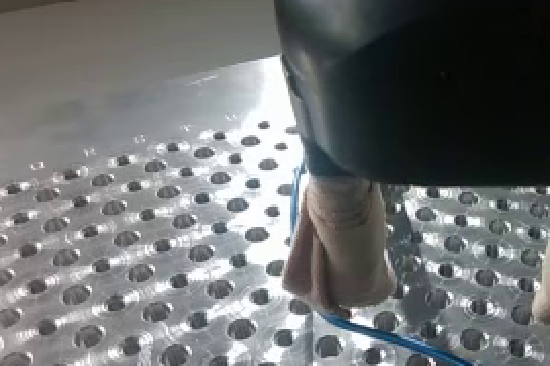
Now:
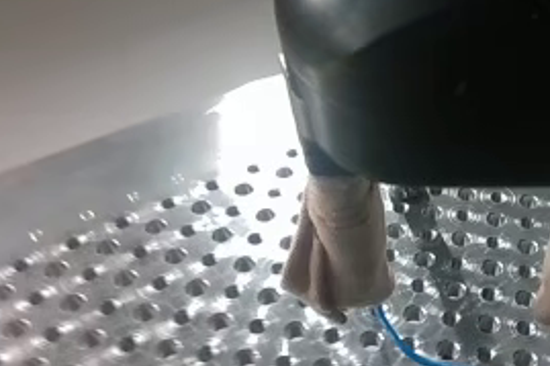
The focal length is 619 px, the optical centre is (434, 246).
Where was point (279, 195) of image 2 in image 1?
[240, 160]
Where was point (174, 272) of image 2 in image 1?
[109, 224]
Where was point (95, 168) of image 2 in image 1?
[59, 125]
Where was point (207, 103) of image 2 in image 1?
[191, 77]
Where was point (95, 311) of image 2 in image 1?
[14, 253]
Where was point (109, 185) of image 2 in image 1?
[68, 140]
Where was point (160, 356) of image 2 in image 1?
[67, 302]
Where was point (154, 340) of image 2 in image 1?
[66, 285]
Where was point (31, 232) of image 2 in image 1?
out of view
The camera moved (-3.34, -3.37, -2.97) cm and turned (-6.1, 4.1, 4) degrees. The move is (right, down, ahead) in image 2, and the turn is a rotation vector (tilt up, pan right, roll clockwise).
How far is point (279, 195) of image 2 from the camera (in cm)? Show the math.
Match in image 1: (240, 160)
Lens distortion: small
Without the rotation = (240, 160) rotated by (6.1, -4.1, -4) degrees = (177, 105)
Parallax in x = 177 - 279 = -102 px
Pixels from centre = 177 - 434 = -257 px
Depth = (focal length * move right - pixels from centre * move ahead) / parallax = (619 * (-3.34) - (-257) * (-2.97)) / (-102) = (-2067.46 - 763.29) / (-102) = -2830.75 / (-102) = 27.8 cm
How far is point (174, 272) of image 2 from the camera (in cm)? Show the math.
Match in image 1: (109, 224)
Lens distortion: small
Without the rotation = (109, 224) rotated by (6.1, -4.1, -4) degrees = (44, 181)
Parallax in x = 44 - 174 = -130 px
Pixels from centre = 44 - 434 = -390 px
Depth = (focal length * move right - pixels from centre * move ahead) / parallax = (619 * (-3.34) - (-390) * (-2.97)) / (-130) = (-2067.46 - 1158.3) / (-130) = -3225.76 / (-130) = 24.8 cm
